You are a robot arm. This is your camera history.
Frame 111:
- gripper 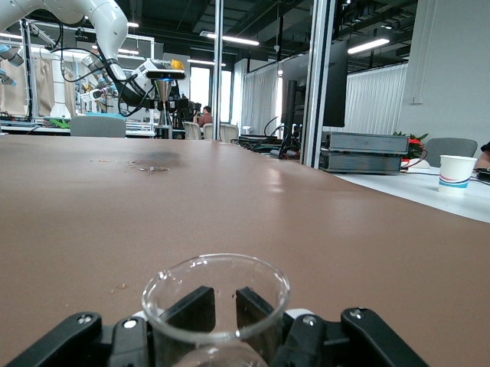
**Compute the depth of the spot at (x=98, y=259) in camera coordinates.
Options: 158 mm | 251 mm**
251 mm

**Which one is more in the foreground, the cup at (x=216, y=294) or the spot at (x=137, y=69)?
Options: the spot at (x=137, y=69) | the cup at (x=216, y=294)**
the cup at (x=216, y=294)

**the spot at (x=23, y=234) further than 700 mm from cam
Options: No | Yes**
No

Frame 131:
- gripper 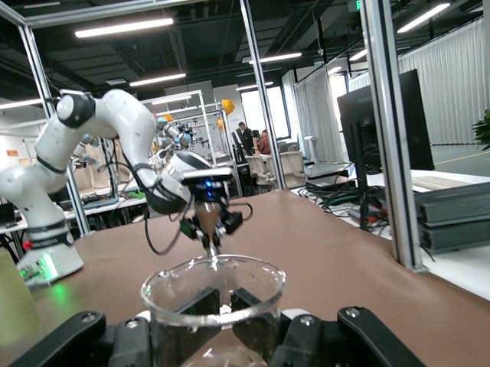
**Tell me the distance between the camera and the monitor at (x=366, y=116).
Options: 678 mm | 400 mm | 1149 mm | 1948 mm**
1149 mm

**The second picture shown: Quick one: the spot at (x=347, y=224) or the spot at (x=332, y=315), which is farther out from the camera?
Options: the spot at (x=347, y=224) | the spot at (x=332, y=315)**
the spot at (x=347, y=224)

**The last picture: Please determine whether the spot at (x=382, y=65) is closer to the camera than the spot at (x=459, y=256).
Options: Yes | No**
Yes

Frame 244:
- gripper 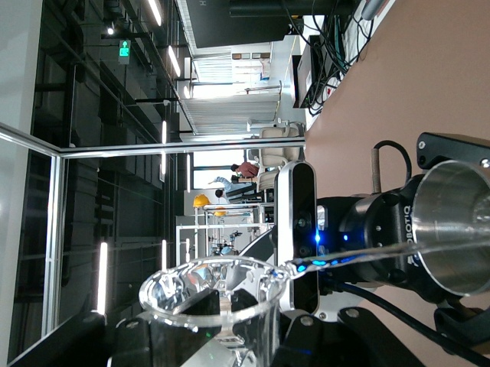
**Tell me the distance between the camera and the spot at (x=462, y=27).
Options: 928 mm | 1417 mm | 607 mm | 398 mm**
398 mm

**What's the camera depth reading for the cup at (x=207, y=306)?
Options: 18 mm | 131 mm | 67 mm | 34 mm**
131 mm

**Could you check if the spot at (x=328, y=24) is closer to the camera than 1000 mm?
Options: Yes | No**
Yes

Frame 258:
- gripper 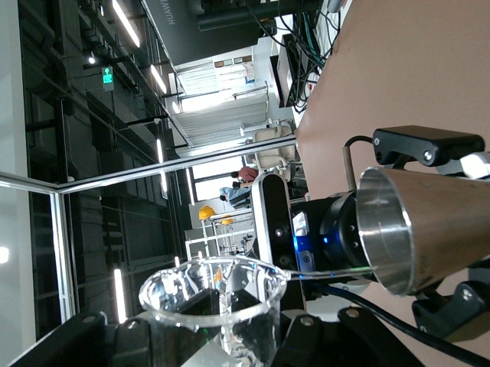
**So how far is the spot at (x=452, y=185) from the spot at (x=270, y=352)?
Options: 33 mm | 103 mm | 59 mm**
103 mm

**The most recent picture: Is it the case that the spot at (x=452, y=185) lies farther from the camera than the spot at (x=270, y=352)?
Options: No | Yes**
Yes

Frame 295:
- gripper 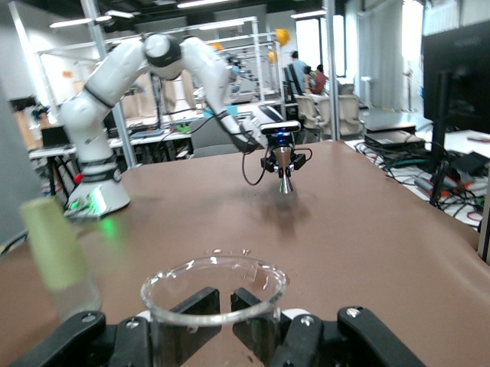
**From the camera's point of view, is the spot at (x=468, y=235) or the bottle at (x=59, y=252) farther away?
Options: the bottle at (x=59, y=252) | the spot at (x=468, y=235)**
the spot at (x=468, y=235)

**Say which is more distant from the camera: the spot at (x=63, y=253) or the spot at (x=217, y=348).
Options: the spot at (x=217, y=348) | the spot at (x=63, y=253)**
the spot at (x=63, y=253)

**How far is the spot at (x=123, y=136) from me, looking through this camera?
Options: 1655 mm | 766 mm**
1655 mm

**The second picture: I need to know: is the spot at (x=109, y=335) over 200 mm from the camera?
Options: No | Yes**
No

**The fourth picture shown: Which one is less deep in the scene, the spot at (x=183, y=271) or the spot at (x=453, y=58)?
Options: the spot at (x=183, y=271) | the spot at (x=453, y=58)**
the spot at (x=183, y=271)

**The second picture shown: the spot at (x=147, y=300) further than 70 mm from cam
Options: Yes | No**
Yes

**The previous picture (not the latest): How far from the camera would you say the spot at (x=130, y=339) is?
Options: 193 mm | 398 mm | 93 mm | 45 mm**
93 mm

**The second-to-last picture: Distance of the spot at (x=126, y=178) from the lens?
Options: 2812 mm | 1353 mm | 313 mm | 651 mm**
1353 mm

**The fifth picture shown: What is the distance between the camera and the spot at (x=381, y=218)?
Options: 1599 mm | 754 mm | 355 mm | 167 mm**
754 mm

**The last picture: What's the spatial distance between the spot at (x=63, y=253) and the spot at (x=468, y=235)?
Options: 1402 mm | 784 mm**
784 mm

